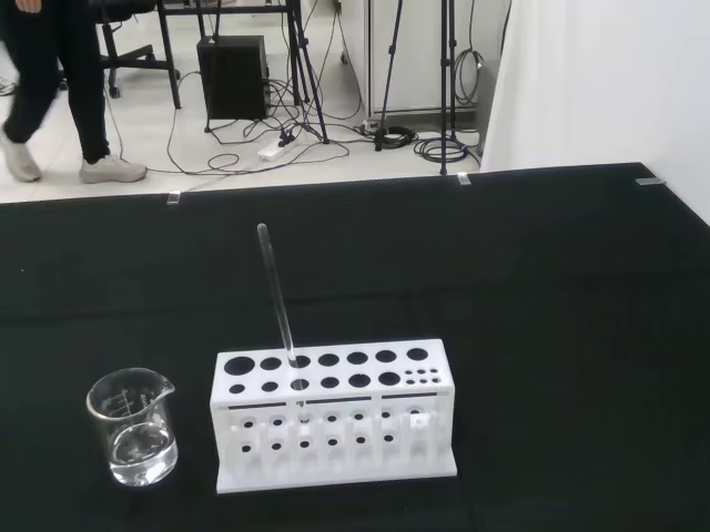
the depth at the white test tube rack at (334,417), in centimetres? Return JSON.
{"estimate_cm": 64.9}
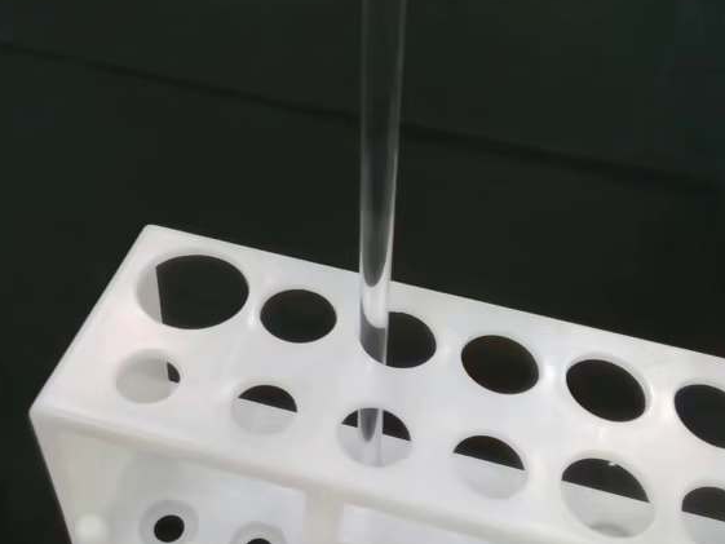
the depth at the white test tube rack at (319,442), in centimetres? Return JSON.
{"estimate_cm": 19.1}
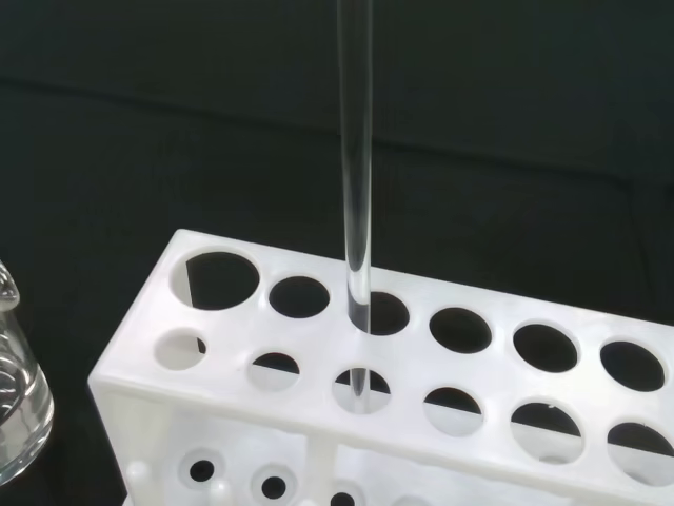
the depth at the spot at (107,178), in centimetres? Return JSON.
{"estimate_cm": 39.7}
